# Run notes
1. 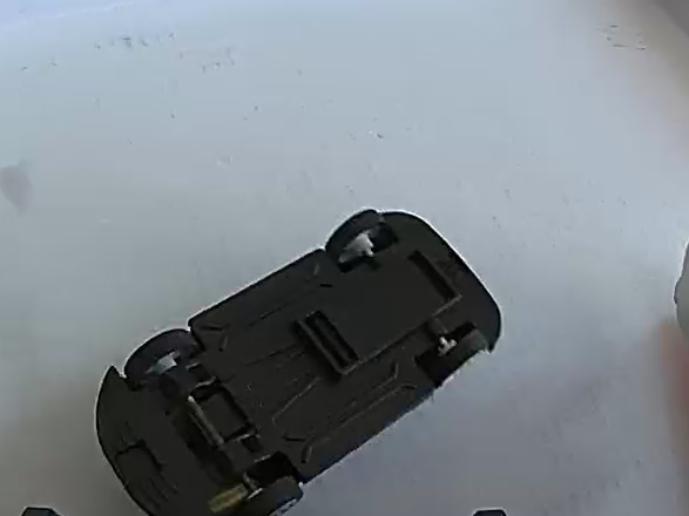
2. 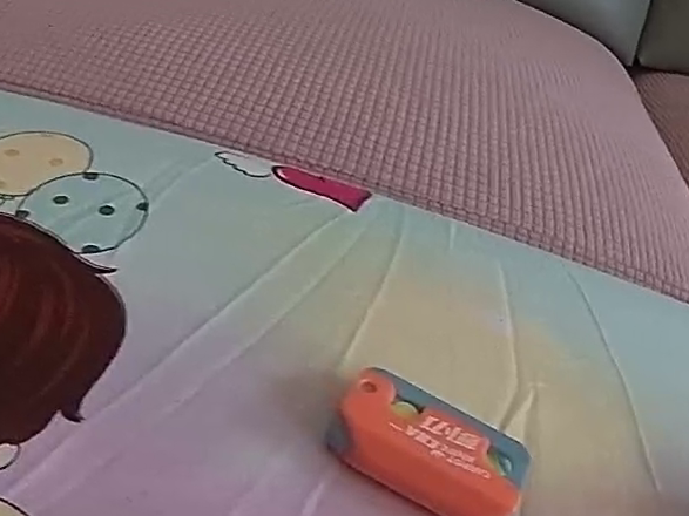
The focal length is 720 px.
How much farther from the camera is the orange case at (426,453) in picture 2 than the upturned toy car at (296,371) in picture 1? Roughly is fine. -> 11 cm
